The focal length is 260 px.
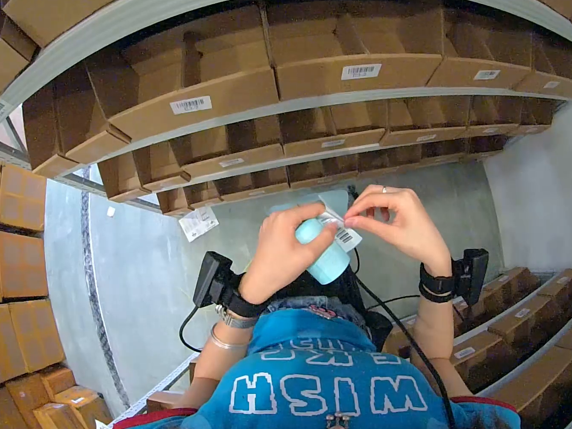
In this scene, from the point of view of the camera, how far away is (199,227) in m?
1.49

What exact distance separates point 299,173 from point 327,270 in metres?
0.95

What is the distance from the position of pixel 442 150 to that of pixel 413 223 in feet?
4.21

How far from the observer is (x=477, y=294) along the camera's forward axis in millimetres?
261

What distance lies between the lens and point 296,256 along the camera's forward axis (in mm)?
287

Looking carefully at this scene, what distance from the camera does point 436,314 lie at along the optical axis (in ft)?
0.96

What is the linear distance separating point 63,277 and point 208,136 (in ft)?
6.41

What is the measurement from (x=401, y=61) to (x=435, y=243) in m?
0.33

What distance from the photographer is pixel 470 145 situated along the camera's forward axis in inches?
48.17

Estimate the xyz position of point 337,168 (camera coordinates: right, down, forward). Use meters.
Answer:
(0.250, -0.221, 1.242)

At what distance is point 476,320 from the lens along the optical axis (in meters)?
1.16

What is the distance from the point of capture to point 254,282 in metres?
0.29

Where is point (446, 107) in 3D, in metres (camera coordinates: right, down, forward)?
(0.567, -0.371, 0.744)

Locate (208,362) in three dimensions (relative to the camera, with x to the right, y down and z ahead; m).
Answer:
(-0.106, 0.203, 0.305)

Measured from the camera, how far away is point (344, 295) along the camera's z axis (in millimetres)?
511

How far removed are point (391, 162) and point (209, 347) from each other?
124.3cm

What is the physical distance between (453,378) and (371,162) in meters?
1.11

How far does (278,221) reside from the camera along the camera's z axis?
291 millimetres
